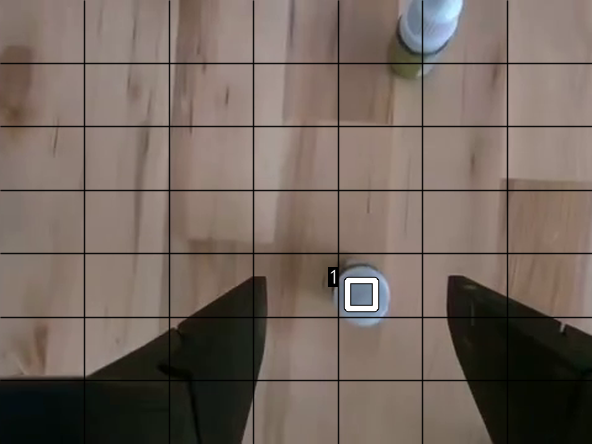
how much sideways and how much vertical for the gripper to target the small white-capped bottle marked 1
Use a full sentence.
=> The lateral and vertical move bringing the gripper in line with the small white-capped bottle marked 1 is 0.3 centimetres to the right and 0.8 centimetres down.
